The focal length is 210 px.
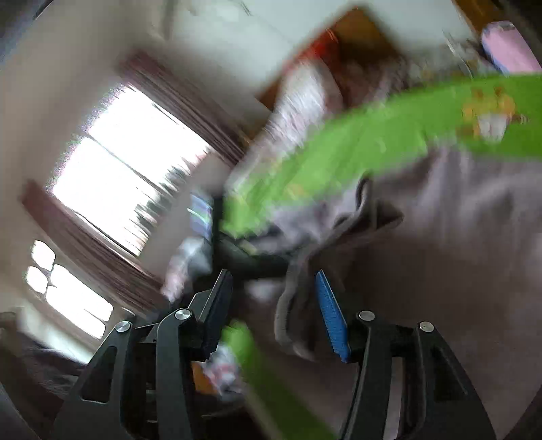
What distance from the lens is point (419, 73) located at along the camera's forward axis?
65.3 cm

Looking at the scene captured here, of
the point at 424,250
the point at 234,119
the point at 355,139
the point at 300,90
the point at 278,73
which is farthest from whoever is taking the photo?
the point at 234,119

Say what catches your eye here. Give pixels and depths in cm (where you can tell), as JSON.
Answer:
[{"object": "pants", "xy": [440, 254], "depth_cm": 14.5}, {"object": "bright window", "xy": [129, 162]}, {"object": "green sheet", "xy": [356, 142], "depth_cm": 34.0}]

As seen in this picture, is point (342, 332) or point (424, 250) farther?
point (424, 250)

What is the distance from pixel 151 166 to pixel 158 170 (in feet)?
0.362

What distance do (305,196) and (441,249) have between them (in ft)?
0.836

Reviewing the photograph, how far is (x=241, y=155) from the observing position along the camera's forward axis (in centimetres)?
245.6

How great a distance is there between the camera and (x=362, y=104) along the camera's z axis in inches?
34.51

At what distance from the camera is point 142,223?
2112 millimetres

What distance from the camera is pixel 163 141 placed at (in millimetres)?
2193

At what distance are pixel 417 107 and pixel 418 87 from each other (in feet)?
2.737

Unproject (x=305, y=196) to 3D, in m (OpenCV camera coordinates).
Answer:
(0.057, -0.051, 0.367)

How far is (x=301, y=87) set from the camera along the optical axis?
1.145m

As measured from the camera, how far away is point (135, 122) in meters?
1.958

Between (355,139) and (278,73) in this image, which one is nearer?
(355,139)

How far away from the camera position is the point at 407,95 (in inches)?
11.31

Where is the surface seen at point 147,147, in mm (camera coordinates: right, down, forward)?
(-1541, -959, 2104)

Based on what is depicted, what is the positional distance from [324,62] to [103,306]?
10.199 feet
